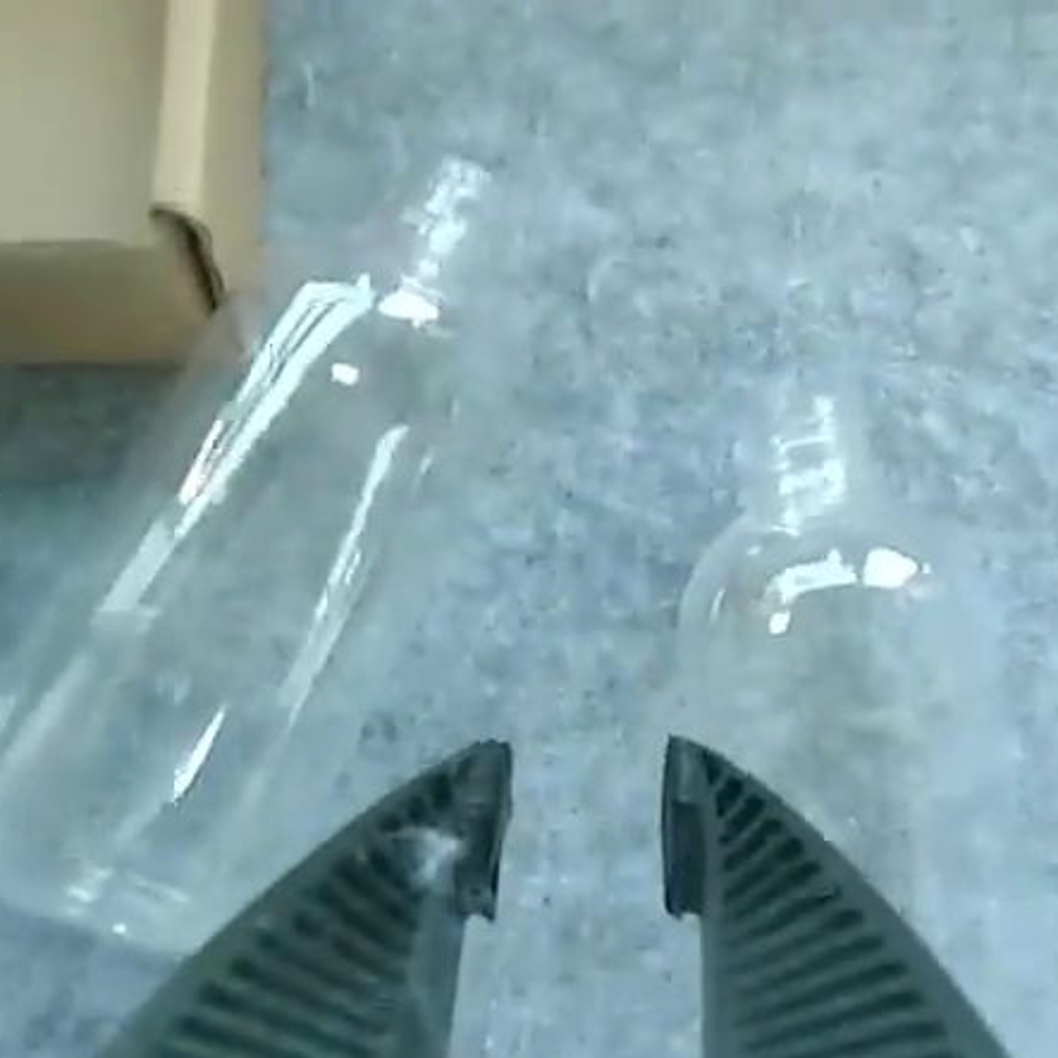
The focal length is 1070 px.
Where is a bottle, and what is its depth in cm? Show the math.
Pixel: (108, 810)
Edge pixels: (53, 915), (468, 234)
Size in pixels = sqrt((468 - 53)^2 + (915 - 234)^2) = 797 px
Actual size ≈ 12.0 cm
Distance from the camera = focal length * actual size / size in pixels = 1070 * 12.0 / 797 = 16.1 cm
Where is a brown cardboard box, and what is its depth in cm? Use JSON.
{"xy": [46, 161], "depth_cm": 17.5}
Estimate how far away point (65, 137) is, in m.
0.18
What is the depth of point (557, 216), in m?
0.18
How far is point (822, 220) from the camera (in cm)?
18.9
